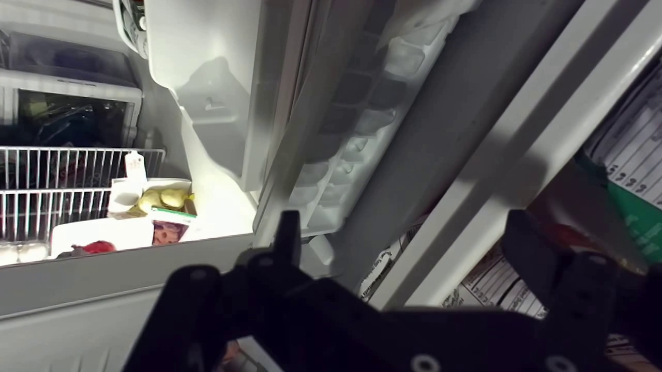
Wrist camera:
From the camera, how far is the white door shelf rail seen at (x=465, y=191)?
About 8.9 inches.

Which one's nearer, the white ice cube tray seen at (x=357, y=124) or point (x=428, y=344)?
Point (x=428, y=344), I think.

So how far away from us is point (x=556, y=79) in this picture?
Estimated at 7.4 inches.

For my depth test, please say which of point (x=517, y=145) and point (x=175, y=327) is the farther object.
Point (x=517, y=145) is more distant.

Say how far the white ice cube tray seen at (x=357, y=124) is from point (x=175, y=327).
Just about 13.1 inches.

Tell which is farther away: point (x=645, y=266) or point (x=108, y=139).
Point (x=108, y=139), by depth.

